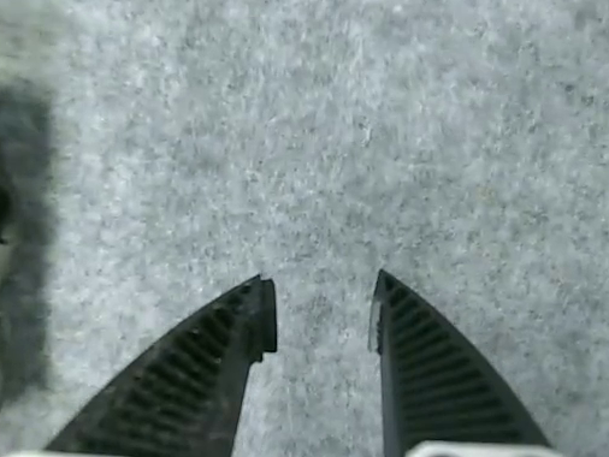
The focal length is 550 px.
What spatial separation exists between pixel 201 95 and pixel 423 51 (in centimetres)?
5.4

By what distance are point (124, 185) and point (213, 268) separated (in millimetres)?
29

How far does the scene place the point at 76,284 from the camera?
5.24 inches

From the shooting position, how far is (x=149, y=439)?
8.4 cm

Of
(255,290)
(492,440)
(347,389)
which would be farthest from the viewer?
(347,389)

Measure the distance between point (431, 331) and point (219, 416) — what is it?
0.045m

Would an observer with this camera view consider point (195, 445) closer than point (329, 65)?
Yes

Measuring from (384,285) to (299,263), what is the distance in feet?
0.077

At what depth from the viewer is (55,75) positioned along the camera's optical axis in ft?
0.408

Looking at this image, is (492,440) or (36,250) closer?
(492,440)

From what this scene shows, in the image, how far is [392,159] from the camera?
0.136 metres

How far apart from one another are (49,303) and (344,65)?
0.091 metres

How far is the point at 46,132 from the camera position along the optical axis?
126mm

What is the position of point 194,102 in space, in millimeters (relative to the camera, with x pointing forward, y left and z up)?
(127, 26, 29)

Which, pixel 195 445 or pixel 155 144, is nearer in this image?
pixel 195 445

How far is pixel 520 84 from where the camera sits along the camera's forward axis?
5.33 inches

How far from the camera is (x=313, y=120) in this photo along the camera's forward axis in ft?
0.432

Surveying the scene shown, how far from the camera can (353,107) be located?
132mm

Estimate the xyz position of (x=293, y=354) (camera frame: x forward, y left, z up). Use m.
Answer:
(0.141, 0.003, -0.032)

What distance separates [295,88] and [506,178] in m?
0.058

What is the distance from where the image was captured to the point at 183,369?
99mm

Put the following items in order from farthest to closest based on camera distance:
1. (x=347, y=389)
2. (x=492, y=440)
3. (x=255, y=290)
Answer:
(x=347, y=389)
(x=255, y=290)
(x=492, y=440)

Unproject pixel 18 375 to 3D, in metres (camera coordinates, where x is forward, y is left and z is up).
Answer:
(0.136, 0.070, -0.036)
